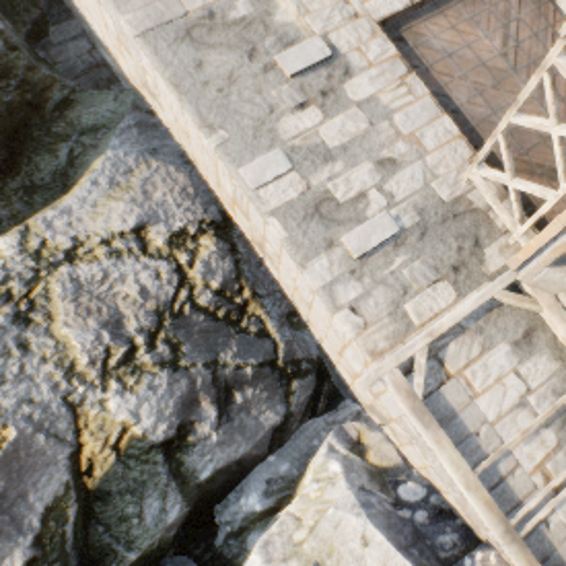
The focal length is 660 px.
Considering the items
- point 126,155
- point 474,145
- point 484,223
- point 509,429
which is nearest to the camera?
point 509,429

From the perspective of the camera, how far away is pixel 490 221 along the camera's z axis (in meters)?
8.55

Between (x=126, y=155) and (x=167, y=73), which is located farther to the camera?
(x=126, y=155)

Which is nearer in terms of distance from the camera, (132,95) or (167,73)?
(167,73)

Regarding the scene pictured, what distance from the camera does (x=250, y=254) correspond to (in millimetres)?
10166

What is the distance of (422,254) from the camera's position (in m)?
8.40

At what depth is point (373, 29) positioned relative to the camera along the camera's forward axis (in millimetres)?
9340

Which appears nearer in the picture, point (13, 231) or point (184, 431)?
point (184, 431)

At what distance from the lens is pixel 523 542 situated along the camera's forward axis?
7.22 metres

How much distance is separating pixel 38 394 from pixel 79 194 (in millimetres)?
2864

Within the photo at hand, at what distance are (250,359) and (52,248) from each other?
2940 mm

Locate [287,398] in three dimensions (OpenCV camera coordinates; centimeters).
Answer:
(14, 160, 943)

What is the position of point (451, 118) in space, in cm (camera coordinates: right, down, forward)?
(247, -240, 920)

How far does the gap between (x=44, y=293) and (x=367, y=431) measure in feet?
15.2

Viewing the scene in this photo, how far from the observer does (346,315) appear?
815 cm

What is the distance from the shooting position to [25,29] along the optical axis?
12.1m

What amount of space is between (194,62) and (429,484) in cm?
648

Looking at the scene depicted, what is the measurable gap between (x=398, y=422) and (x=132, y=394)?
132 inches

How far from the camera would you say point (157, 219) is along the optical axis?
32.8ft

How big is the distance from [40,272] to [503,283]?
19.5 feet

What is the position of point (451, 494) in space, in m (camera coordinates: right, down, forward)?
(2.15, 2.65, 8.04)

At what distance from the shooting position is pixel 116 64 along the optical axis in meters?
11.7

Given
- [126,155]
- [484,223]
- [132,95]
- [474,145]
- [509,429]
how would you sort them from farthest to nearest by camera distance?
[132,95] → [126,155] → [474,145] → [484,223] → [509,429]
